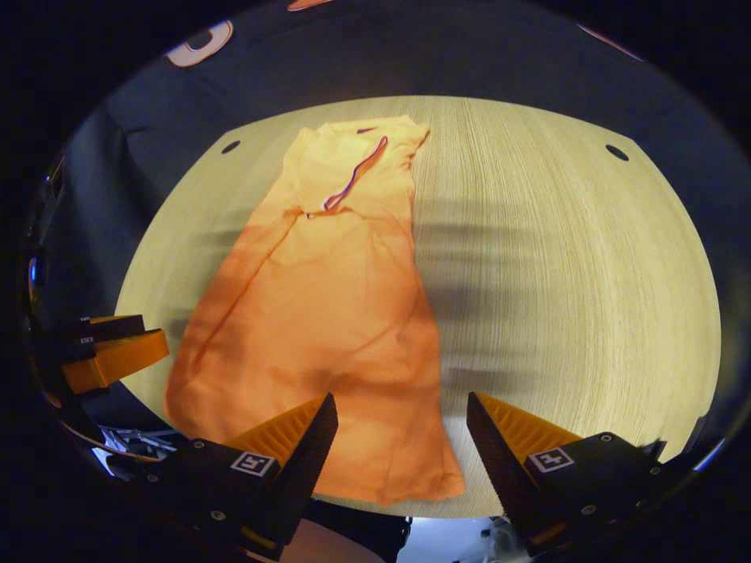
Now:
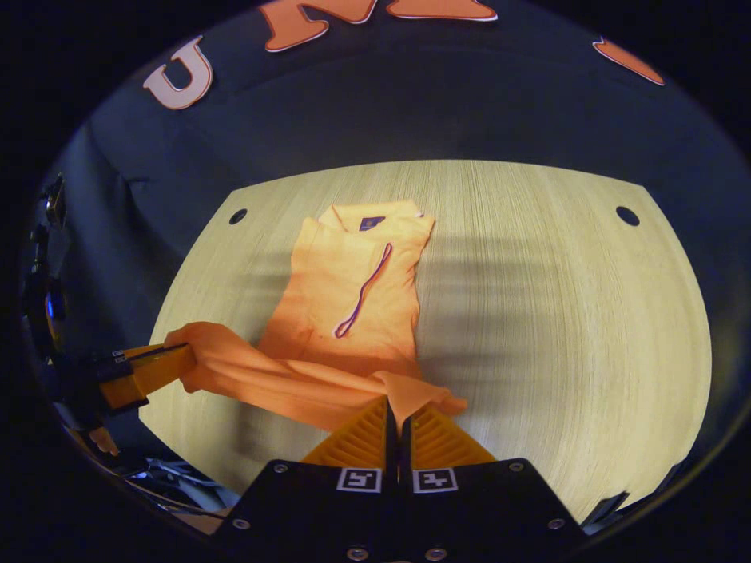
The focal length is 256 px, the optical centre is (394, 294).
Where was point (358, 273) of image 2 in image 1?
[352, 161]
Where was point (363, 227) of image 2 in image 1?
[359, 132]
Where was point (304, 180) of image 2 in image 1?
[300, 114]
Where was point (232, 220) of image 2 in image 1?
[224, 151]
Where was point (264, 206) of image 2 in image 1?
[256, 138]
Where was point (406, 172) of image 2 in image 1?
[402, 103]
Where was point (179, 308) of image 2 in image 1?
[156, 241]
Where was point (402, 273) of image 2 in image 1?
[397, 158]
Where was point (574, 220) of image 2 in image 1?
[565, 145]
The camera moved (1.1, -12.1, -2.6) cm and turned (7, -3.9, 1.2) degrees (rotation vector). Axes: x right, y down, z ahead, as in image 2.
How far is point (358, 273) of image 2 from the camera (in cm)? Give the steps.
In image 1: (352, 161)
Lens distortion: too large to triangulate
Estimated depth ≈ 34.3 cm
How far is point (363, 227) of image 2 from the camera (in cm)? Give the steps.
In image 1: (359, 132)
Lens distortion: too large to triangulate
Estimated depth ≈ 40.5 cm
